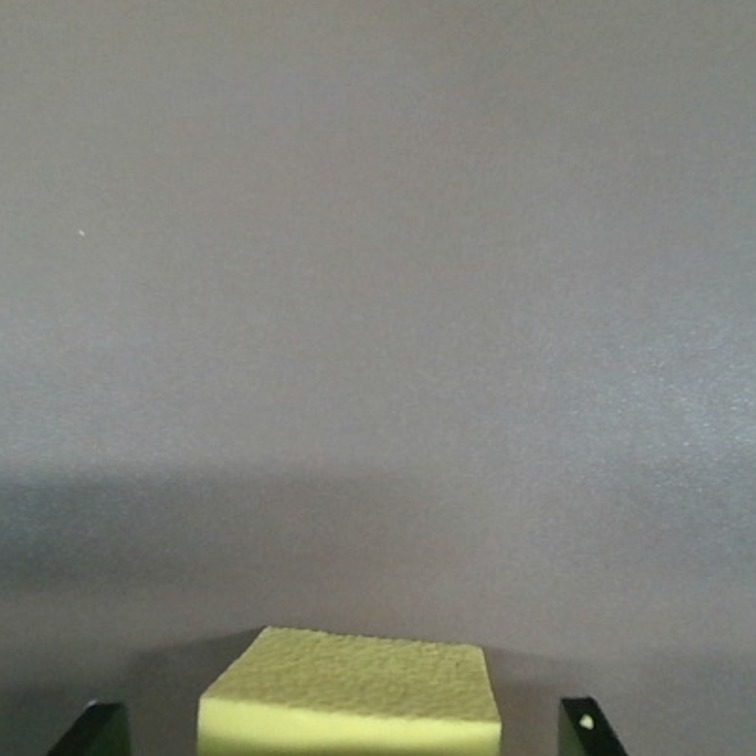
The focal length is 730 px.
Seen from the wrist camera, the yellow block at (349, 747) is offset from the fingertips by 0.2 cm right.
